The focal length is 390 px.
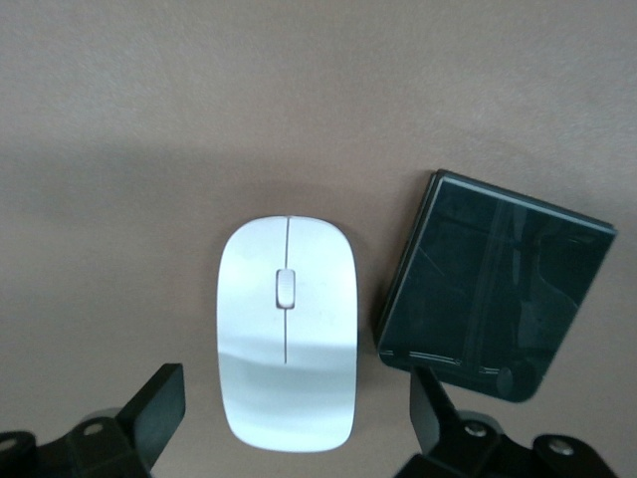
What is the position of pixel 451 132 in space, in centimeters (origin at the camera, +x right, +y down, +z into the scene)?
(5.2, -4.4, 15.4)

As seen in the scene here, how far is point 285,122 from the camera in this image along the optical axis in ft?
0.512

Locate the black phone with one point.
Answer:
(496, 283)

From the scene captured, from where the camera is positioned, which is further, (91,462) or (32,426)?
(32,426)

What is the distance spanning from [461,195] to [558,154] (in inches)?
1.87

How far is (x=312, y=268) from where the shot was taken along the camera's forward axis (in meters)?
0.146

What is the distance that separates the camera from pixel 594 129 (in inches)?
5.95

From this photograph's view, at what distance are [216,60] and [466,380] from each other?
0.166m

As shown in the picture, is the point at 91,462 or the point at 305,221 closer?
the point at 91,462

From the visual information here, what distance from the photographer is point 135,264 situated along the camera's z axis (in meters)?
0.173

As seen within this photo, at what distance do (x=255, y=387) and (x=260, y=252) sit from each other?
56mm

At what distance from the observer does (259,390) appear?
156 mm

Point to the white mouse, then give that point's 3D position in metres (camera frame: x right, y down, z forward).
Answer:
[287,335], at (-0.013, 0.035, 0.149)

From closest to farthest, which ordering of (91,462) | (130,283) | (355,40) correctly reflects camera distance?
(91,462) < (355,40) < (130,283)

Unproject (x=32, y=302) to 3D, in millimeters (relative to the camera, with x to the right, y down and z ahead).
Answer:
(-136, 28, 179)

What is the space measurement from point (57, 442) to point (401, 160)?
0.148 metres

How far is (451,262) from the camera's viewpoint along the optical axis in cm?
15.0

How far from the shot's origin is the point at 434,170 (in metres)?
0.158

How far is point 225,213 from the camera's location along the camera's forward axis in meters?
0.166
